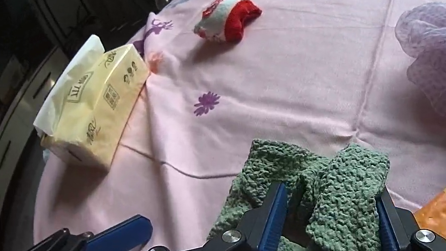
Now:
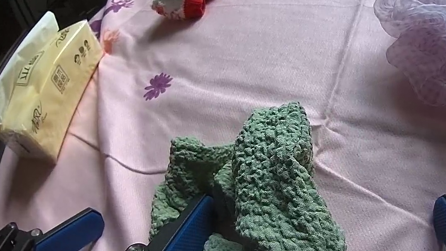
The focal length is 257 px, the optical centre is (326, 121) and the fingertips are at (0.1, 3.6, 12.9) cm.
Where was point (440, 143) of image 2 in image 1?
out of view
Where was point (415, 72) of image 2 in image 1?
[430, 88]
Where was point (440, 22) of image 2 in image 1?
out of view
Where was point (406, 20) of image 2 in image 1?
[422, 43]
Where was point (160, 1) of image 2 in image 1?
[201, 26]
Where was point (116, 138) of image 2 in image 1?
[171, 147]
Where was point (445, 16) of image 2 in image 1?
out of view
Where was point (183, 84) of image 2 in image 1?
[230, 102]
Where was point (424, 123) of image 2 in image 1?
[439, 132]
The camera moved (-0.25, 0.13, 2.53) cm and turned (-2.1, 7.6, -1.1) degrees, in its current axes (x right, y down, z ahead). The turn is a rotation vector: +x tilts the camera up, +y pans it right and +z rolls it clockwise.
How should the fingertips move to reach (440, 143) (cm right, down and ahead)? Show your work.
In image 1: out of view, so can't triangulate
Estimated depth ≈ 12.5 cm
Right of the camera ≈ 6.0 cm
Down from the camera ≈ 1.1 cm
Offset = (right, down, depth) − fingertips = (6.0, 1.1, 12.5) − (0.1, 3.6, 12.9) = (5.9, -2.5, -0.4) cm
Would the fingertips close on that exact spot? no
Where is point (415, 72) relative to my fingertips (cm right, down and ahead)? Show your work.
In image 1: (430, 88)
Lens distortion: too large to triangulate
Estimated depth ≈ 12.8 cm
Right of the camera ≈ 4.7 cm
Down from the camera ≈ -2.6 cm
Offset = (right, down, depth) − fingertips = (4.7, -2.6, 12.8) − (0.1, 3.6, 12.9) = (4.6, -6.2, -0.1) cm
Would the fingertips close on that exact spot? no
